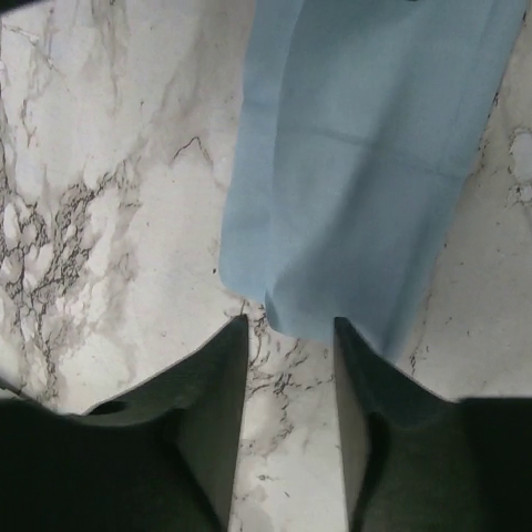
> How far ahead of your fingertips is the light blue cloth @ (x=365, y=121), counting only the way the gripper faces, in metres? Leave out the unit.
0.036
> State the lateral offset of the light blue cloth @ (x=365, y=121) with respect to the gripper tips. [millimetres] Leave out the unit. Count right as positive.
23
